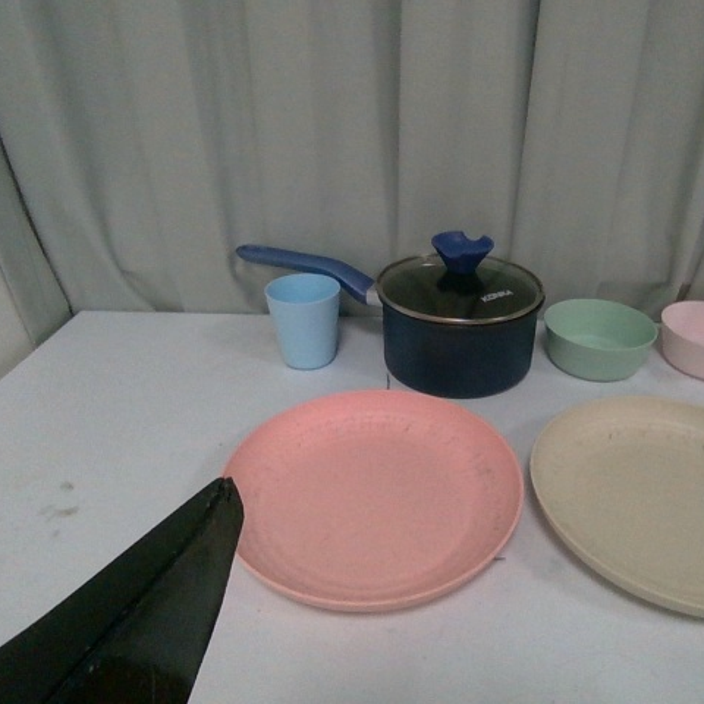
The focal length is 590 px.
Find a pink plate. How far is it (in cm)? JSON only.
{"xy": [382, 497], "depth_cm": 45.7}
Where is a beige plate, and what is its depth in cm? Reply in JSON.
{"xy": [629, 470], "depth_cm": 48.6}
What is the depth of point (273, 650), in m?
0.351
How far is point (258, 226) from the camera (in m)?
0.654
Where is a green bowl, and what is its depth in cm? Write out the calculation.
Location: (597, 351)
Edges: (547, 340), (654, 340)
Apparent span = 654 - 547 = 107 px
Physical span: about 11.0 cm
Distance from the camera = focal length * physical span / apparent span = 590 * 11.0 / 107 = 60.7 cm
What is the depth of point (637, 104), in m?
0.568
